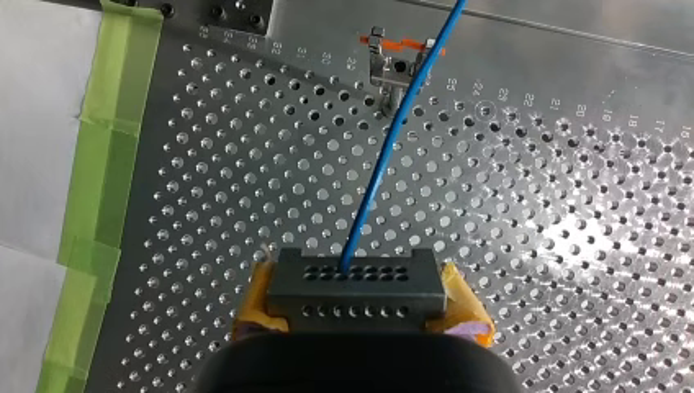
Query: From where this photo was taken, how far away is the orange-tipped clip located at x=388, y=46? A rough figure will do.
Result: That's 0.23 m.
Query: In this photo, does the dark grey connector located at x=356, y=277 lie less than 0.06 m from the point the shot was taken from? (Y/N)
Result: N
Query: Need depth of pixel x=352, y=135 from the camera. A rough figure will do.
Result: 0.39 m, roughly.
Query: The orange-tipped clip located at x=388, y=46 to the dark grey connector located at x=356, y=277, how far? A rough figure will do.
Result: It's about 0.14 m.
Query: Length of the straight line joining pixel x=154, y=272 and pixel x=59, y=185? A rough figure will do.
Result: Looks like 0.11 m.
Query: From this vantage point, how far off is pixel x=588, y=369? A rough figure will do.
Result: Depth: 0.39 m.
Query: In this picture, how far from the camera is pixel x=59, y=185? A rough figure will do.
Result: The depth is 0.41 m.
